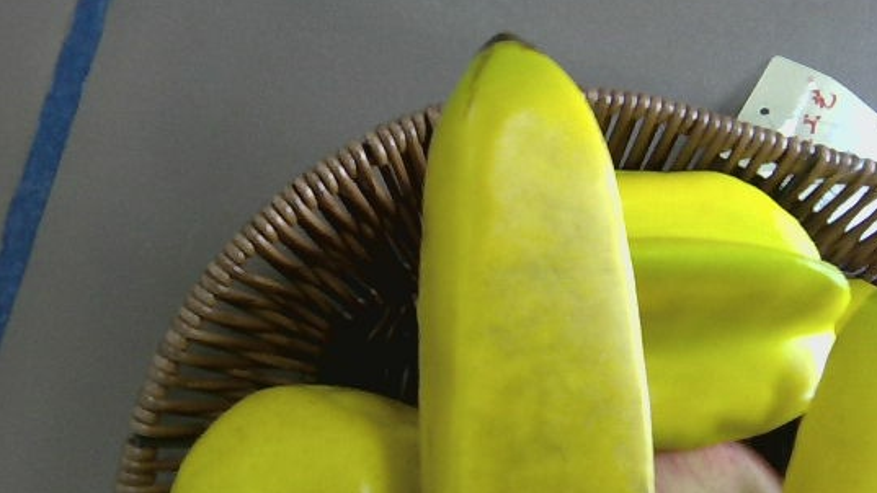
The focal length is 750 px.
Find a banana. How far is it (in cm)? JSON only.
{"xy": [533, 389], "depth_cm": 12.1}
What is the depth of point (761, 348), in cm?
16.8
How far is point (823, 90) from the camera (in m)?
0.238
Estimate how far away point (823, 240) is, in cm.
21.4
